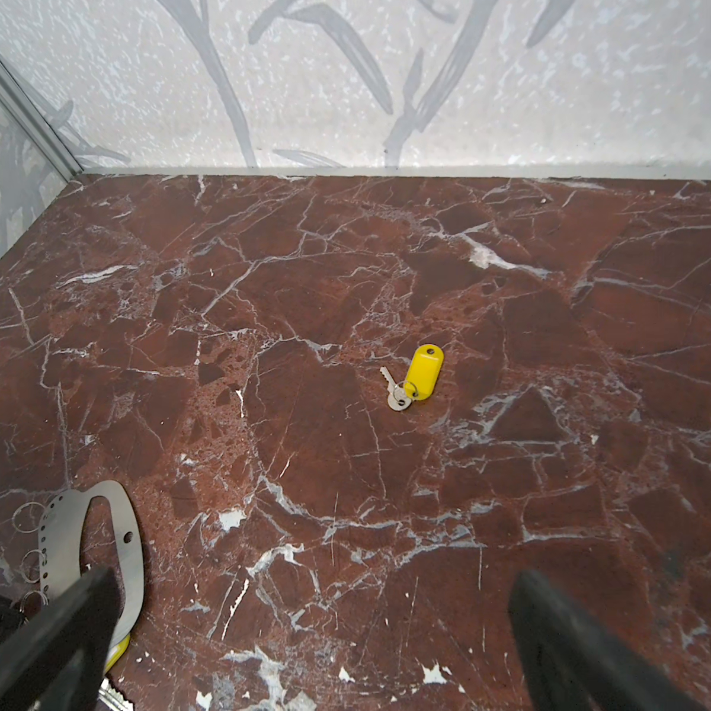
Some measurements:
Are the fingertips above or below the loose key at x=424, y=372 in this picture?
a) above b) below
b
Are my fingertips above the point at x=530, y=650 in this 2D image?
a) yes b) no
a
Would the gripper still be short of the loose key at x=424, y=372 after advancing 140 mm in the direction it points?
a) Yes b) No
a
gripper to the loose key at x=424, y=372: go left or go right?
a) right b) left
a
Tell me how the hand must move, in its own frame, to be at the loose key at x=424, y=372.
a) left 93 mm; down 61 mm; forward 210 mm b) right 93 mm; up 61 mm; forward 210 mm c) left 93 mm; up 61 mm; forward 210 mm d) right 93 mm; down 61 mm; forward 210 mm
d
